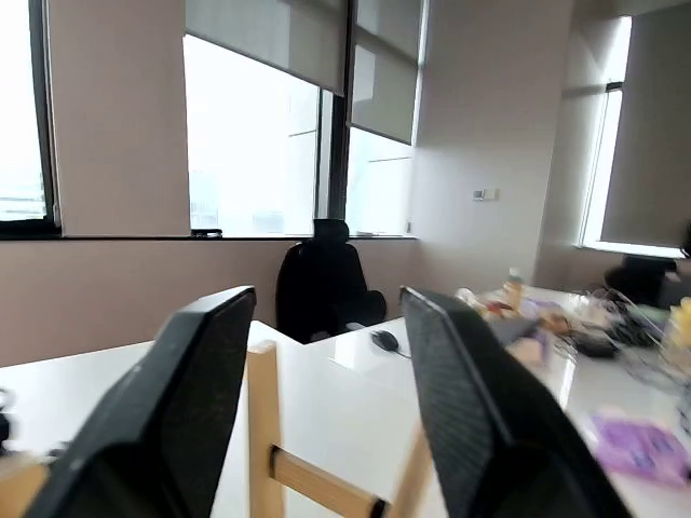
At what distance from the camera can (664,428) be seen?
1.645 ft

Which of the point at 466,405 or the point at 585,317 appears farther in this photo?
the point at 585,317

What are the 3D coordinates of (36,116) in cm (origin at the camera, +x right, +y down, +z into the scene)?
(-107.6, -58.2, 115.6)

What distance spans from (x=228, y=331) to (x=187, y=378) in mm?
20

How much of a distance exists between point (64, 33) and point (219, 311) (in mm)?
1645

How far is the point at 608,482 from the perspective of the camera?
0.147 feet

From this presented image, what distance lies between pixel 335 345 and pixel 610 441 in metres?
0.593

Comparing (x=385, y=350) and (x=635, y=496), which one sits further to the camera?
(x=385, y=350)

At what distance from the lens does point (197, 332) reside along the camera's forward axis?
0.068 metres

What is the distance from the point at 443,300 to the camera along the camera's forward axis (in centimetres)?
8.4

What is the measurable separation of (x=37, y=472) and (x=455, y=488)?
228mm

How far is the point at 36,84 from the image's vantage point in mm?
1137

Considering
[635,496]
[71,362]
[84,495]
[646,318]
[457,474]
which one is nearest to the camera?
[84,495]

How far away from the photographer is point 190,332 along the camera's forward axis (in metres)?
0.068

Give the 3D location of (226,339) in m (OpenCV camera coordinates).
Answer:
(-0.027, 0.015, 0.079)

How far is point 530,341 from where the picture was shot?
88.9 centimetres

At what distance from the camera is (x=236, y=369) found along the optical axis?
0.086 metres

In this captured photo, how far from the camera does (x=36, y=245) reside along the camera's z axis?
1.149m

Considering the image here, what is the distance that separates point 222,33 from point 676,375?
213.8cm

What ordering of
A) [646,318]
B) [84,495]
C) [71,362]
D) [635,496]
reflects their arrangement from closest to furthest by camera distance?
[84,495], [635,496], [71,362], [646,318]

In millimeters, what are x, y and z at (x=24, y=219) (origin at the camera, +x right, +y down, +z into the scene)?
(-1118, -209, 1164)

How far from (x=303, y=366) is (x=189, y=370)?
0.746 metres

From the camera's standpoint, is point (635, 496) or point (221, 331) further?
point (635, 496)
